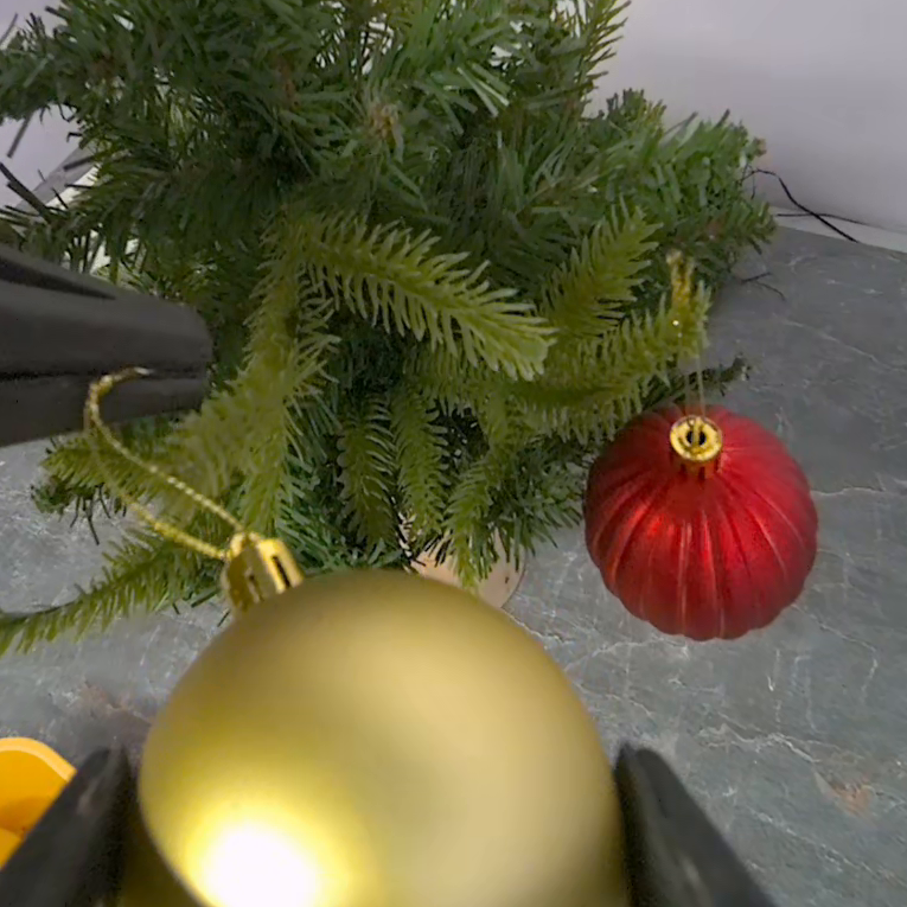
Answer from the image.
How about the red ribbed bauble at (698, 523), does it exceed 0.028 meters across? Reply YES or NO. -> YES
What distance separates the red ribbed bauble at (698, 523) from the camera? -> 18.8 centimeters
